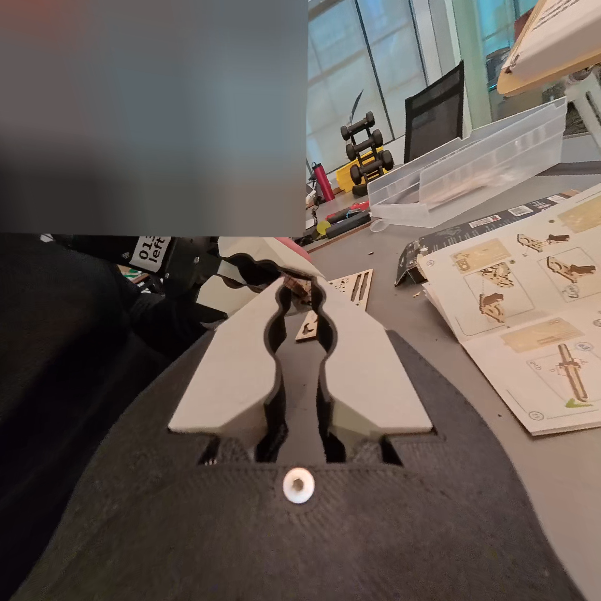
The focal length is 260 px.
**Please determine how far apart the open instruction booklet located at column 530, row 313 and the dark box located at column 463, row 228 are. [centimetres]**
17.8

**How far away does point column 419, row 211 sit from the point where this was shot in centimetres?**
47.4

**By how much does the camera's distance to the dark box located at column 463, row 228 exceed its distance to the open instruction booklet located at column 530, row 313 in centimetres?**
14.0

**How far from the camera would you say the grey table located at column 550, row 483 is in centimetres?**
12.2

